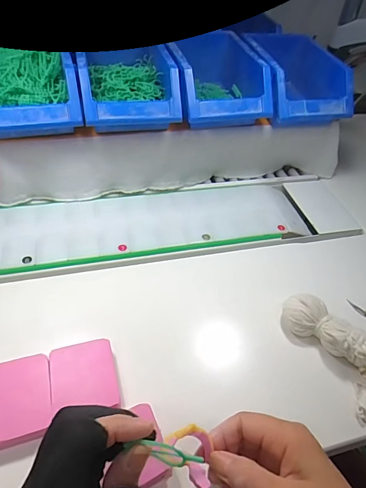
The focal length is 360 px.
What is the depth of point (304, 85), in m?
0.524
